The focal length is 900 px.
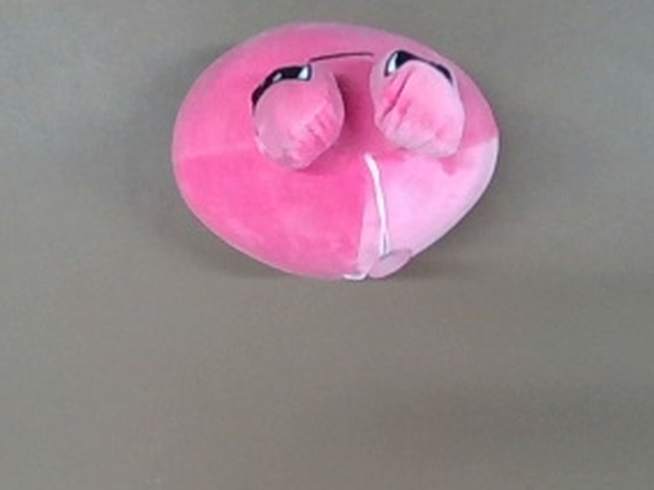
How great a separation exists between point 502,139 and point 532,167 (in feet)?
0.093

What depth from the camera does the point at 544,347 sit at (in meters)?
0.638

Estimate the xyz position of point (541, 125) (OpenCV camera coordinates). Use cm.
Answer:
(14.5, -7.9, 62.4)

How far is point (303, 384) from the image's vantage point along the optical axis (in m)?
0.630

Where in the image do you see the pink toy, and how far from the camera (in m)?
(336, 151), 0.487 m

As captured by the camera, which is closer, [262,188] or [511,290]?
[262,188]

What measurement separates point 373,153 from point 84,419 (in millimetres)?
296

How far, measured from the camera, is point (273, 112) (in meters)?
0.460

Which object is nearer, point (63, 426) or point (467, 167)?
point (467, 167)

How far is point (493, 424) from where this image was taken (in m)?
0.641

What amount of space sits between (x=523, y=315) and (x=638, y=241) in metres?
0.094

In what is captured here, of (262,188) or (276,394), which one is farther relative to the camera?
(276,394)

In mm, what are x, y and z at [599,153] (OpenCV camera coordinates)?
(185, -61, 628)

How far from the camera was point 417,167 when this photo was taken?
0.492 m

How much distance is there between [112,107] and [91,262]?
0.105 metres

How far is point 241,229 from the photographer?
0.528m

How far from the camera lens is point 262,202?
0.510 metres

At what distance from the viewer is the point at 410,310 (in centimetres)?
63.0
